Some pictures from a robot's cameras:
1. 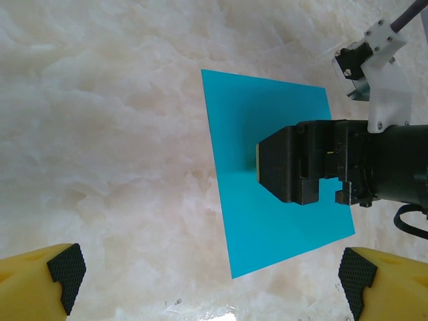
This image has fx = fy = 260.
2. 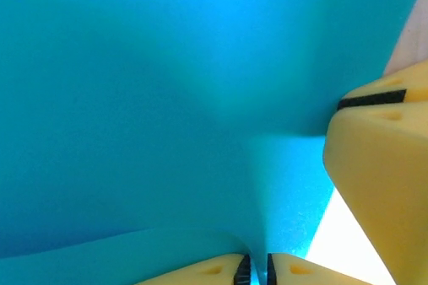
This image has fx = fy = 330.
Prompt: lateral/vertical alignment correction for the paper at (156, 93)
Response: Left 2.0cm; up 5.2cm.

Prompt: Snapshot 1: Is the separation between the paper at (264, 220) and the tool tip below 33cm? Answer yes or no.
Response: Yes.

